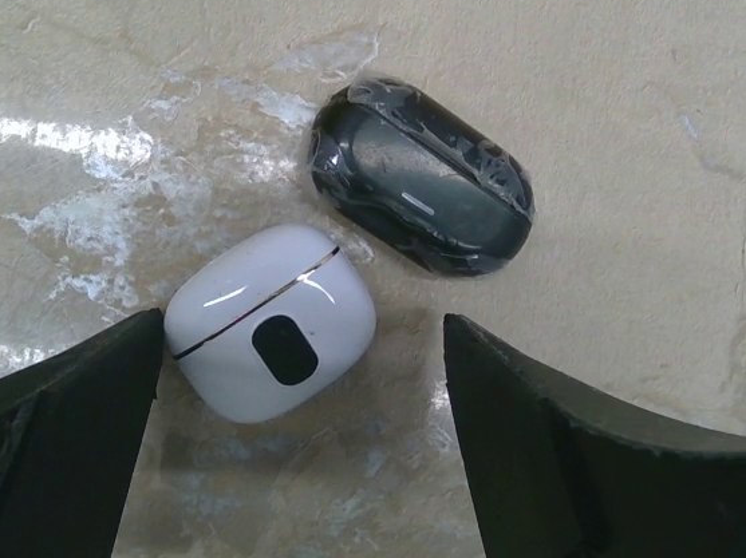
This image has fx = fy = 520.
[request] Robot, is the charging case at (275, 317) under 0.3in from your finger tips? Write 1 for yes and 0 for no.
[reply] 0
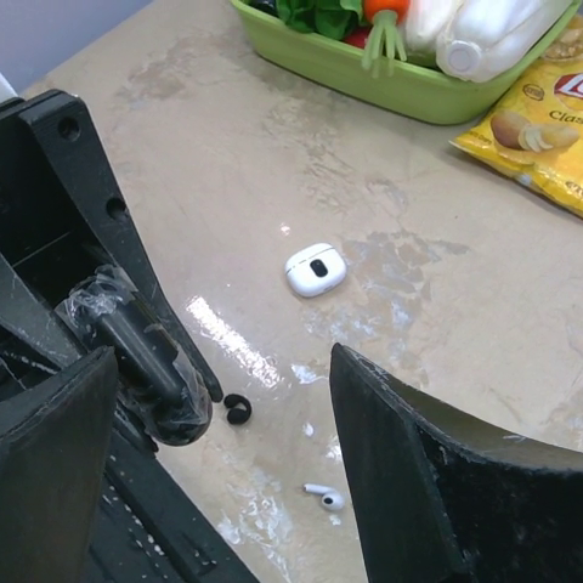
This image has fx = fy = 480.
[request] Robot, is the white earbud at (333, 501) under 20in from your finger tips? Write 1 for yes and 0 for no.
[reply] 1
